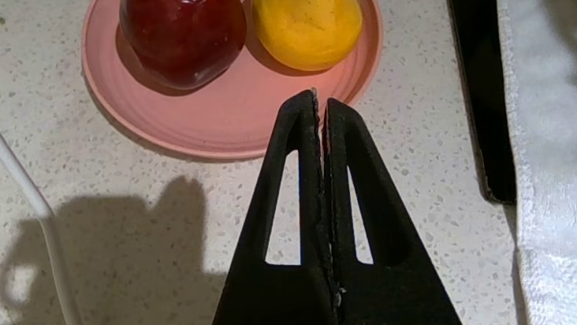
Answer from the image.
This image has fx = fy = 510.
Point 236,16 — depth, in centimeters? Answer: 28 centimeters
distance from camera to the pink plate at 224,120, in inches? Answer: 12 inches
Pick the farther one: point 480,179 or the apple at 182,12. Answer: point 480,179
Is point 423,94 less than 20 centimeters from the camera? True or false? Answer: false
